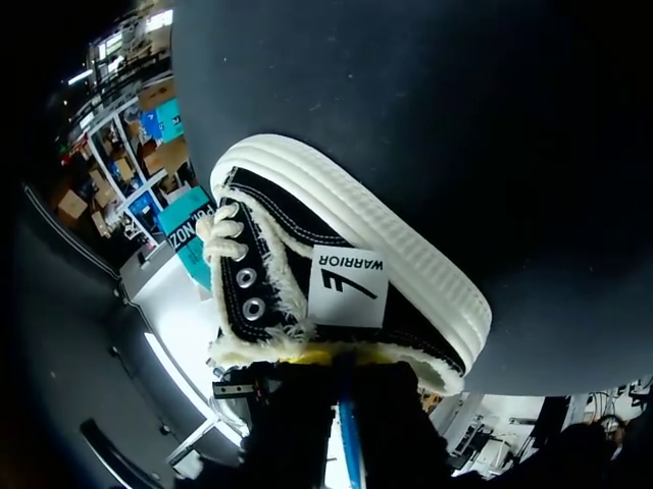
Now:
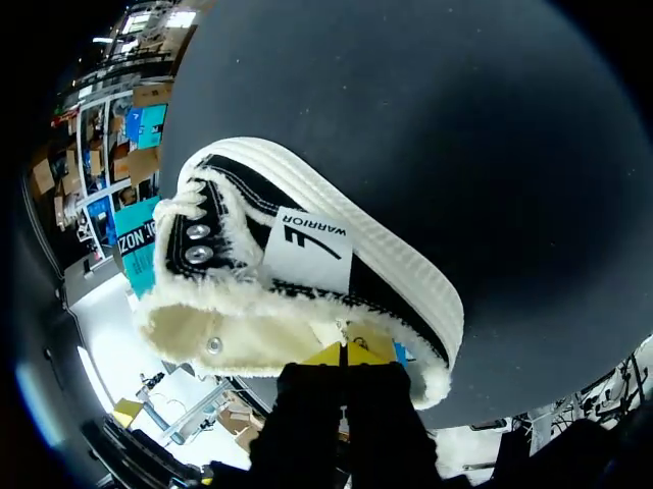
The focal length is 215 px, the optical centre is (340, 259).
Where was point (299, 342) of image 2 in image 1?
hidden
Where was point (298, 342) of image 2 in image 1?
hidden
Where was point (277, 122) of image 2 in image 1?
[289, 115]
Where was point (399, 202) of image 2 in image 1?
[434, 200]
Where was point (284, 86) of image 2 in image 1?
[283, 75]
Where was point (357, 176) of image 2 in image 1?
[387, 172]
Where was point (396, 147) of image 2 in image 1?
[424, 141]
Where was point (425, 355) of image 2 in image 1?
[449, 361]
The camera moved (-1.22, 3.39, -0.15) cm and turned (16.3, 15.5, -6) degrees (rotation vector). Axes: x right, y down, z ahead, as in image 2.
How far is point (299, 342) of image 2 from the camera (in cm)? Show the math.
In image 1: hidden, so can't triangulate
Depth by eye ≈ 11.3 cm
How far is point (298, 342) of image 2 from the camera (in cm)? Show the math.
In image 1: hidden, so can't triangulate
Depth by eye ≈ 11.3 cm
